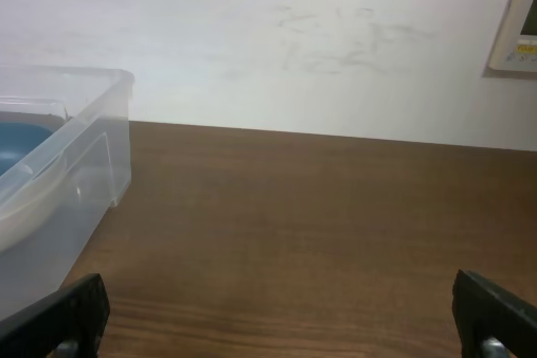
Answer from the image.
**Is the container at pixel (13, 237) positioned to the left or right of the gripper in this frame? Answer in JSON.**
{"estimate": "left"}

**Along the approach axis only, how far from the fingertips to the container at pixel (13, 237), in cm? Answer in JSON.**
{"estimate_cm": 10.8}

